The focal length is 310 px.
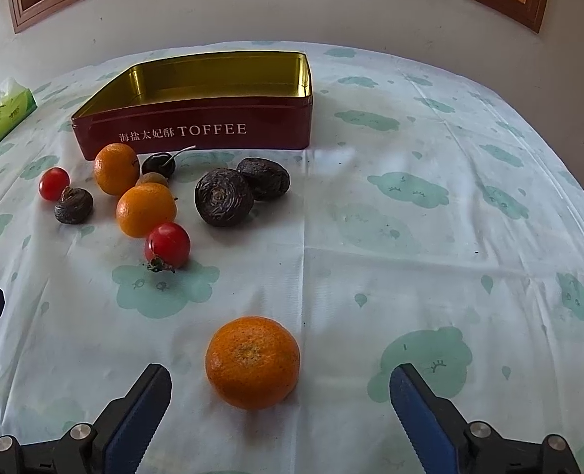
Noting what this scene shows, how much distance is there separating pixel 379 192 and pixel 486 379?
0.157 m

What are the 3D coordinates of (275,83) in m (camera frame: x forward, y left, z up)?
(0.376, 0.020, 0.208)

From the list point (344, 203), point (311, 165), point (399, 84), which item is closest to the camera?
point (344, 203)

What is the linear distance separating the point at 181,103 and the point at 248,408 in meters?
0.228

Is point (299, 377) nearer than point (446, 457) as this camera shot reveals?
No

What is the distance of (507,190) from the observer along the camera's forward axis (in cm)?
26.6

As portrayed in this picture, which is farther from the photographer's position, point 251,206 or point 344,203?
point 344,203

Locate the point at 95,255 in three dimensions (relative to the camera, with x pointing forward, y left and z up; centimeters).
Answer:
(17.9, 13.4, -0.8)

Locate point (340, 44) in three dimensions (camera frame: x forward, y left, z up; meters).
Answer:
(0.658, -0.123, 0.491)

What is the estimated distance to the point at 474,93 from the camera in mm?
499

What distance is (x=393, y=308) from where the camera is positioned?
0.165 meters

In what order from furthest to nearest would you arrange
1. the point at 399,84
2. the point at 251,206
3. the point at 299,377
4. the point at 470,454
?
the point at 399,84 > the point at 251,206 > the point at 299,377 > the point at 470,454

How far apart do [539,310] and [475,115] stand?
358mm

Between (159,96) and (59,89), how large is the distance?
15.50 inches

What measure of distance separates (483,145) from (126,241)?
406 millimetres

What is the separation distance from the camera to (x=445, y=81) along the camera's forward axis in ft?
1.682

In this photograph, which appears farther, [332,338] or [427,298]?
[427,298]

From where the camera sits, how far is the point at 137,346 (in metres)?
0.140

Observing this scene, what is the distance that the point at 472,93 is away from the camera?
496mm

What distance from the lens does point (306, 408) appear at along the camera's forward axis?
125 mm

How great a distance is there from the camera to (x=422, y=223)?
0.215 m

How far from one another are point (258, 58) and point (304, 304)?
0.332m

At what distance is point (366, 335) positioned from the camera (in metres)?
0.153
